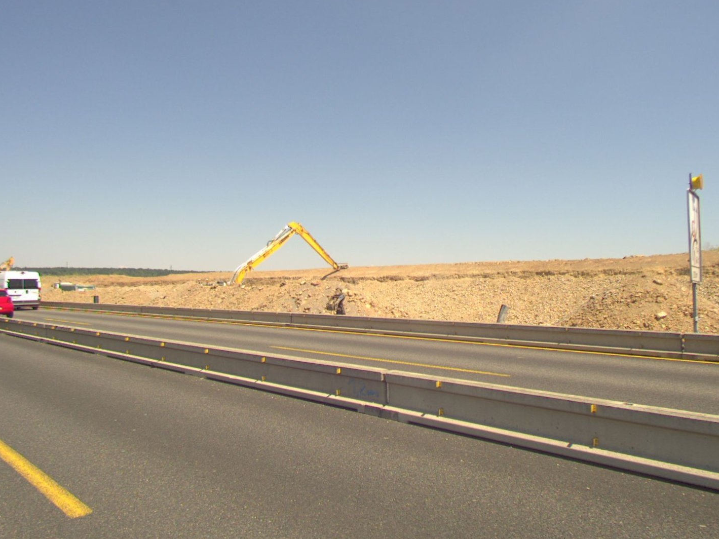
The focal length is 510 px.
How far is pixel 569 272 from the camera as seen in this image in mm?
39437

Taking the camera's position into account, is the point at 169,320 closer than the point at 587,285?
Yes

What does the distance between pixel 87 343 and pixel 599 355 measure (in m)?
11.1

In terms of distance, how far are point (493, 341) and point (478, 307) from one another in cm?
2909

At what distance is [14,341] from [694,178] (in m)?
18.1

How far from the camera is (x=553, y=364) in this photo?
9.03 meters

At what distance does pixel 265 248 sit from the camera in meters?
51.2

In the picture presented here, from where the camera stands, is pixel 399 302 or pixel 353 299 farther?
pixel 399 302

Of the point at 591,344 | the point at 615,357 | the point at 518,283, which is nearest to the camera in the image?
the point at 615,357

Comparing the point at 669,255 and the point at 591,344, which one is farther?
the point at 669,255

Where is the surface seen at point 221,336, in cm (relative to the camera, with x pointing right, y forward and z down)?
(-405, 1497, 191)

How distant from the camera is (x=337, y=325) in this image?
1622cm

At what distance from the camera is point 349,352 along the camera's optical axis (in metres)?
11.0

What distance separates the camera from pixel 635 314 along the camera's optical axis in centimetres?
1525

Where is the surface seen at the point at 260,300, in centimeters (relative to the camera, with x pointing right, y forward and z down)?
(-533, 2742, 165)

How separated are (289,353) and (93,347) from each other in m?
4.37

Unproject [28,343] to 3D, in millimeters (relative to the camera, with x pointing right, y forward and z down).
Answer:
(-9030, 14011, 1952)

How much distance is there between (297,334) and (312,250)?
40.9m

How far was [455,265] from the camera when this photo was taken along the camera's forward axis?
4852 cm

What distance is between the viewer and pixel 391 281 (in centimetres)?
5169

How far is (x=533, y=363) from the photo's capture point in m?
9.25

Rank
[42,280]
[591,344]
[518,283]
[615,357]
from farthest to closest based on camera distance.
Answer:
[518,283]
[42,280]
[591,344]
[615,357]

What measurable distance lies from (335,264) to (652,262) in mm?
32798
